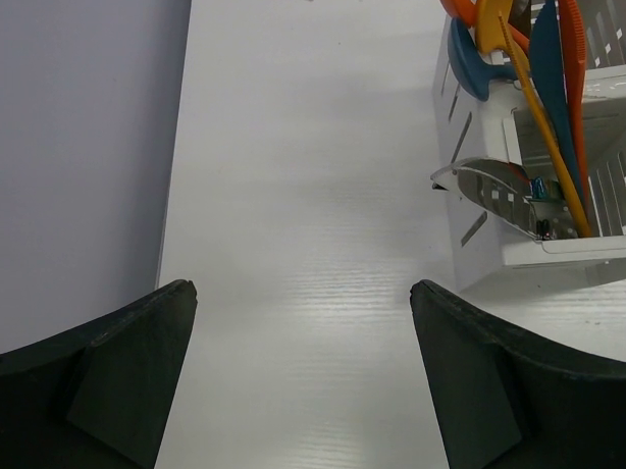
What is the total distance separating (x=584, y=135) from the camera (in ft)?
0.781

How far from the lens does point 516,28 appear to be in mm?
235

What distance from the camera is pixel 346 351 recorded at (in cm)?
32.1

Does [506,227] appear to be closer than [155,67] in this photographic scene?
Yes

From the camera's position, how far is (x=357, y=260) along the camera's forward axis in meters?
0.338

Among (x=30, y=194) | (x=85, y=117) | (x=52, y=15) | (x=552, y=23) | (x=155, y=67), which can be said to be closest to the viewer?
(x=552, y=23)

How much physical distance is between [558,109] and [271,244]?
233 mm

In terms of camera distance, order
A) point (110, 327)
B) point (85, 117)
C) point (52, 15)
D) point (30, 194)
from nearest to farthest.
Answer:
point (110, 327)
point (30, 194)
point (52, 15)
point (85, 117)

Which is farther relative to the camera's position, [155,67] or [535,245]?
[155,67]

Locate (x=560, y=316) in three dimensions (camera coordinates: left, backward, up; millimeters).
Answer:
(-190, -301, -63)

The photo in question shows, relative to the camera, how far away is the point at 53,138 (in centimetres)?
28.7

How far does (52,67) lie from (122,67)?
0.085 meters

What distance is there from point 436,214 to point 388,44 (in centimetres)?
17.6

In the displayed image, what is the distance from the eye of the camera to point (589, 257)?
0.621 feet

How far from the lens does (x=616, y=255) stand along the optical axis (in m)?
0.187

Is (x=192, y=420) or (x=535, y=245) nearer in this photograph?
(x=535, y=245)

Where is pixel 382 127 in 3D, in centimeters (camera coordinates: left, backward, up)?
(-6.4, -36.4, 9.7)

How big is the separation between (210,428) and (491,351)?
0.993 feet

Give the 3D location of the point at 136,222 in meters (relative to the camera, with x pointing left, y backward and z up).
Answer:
(0.168, -0.379, 0.011)

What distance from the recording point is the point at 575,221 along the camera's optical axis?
251mm

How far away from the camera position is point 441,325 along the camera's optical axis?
0.114 metres

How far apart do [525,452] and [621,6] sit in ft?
0.901

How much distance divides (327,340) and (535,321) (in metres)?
0.163
